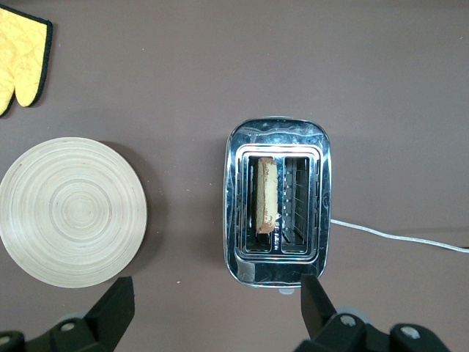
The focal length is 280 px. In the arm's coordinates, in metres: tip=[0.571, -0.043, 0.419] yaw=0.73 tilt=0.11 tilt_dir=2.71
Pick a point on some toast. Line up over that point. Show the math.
Toast: at (266, 194)
Where the gripper would land: (235, 215)
Error right in the picture ≈ 0.045 m
Error up in the picture ≈ 0.031 m
Picture right, in the arm's axes = (cos(yaw), sin(yaw)) = (cos(0.73), sin(0.73)) = (0.745, 0.667)
Picture up, in the arm's axes = (-sin(yaw), cos(yaw)) = (-0.667, 0.745)
Move = error right × picture right + error up × picture up = 0.045 × (0.745, 0.667) + 0.031 × (-0.667, 0.745) = (0.013, 0.053) m
New position = tip + move = (0.571, -0.043) + (0.013, 0.053) = (0.584, 0.010) m
Length of the move = √(0.013² + 0.053²) = 0.055 m
Lined up before moving (within 0.02 m)? 0.055 ≥ 0.02, so no
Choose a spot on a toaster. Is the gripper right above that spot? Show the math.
Toaster: at (251, 268)
Where the gripper would land: (235, 215)
Error right in the picture ≈ 0.023 m
Error up in the picture ≈ -0.079 m
Picture right, in the arm's axes = (cos(yaw), sin(yaw)) = (cos(0.73), sin(0.73)) = (0.745, 0.667)
Picture up, in the arm's axes = (-sin(yaw), cos(yaw)) = (-0.667, 0.745)
Move = error right × picture right + error up × picture up = 0.023 × (0.745, 0.667) + (-0.079) × (-0.667, 0.745) = (0.070, -0.044) m
New position = tip + move = (0.571, -0.043) + (0.070, -0.044) = (0.641, -0.087) m
Length of the move = √(0.070² + (-0.044)²) = 0.083 m
Lined up (within 0.02 m)? 0.083 ≥ 0.02, so no
